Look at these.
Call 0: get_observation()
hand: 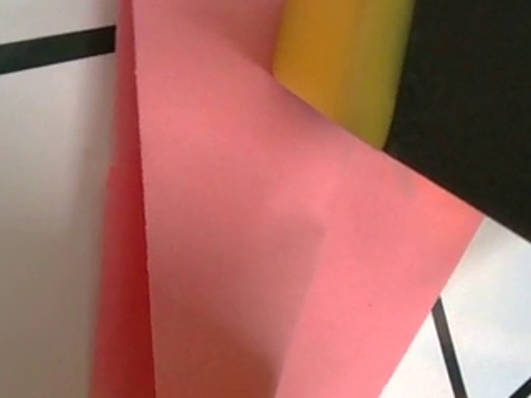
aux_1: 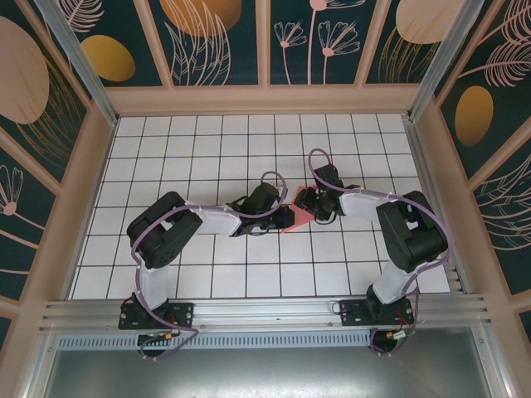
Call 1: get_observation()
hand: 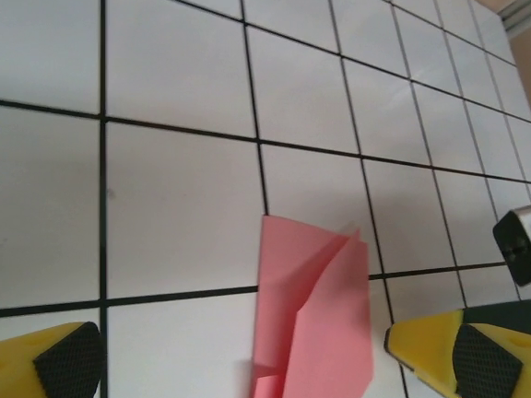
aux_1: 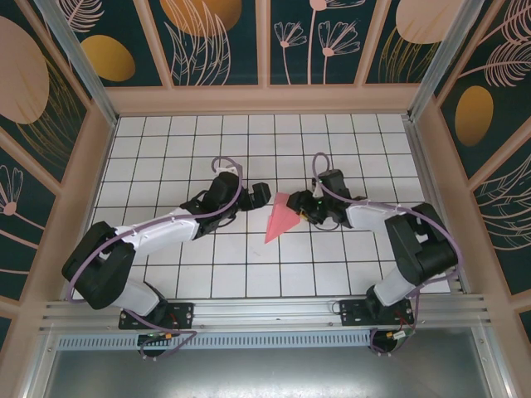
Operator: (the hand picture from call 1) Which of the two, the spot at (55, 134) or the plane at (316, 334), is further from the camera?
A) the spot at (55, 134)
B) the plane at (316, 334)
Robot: B) the plane at (316, 334)
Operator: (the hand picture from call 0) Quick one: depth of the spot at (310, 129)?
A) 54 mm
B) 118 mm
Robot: B) 118 mm
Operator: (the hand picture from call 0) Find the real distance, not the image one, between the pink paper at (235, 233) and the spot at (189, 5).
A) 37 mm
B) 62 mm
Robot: A) 37 mm
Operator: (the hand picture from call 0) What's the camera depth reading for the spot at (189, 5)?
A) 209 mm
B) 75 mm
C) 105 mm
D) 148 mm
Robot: C) 105 mm
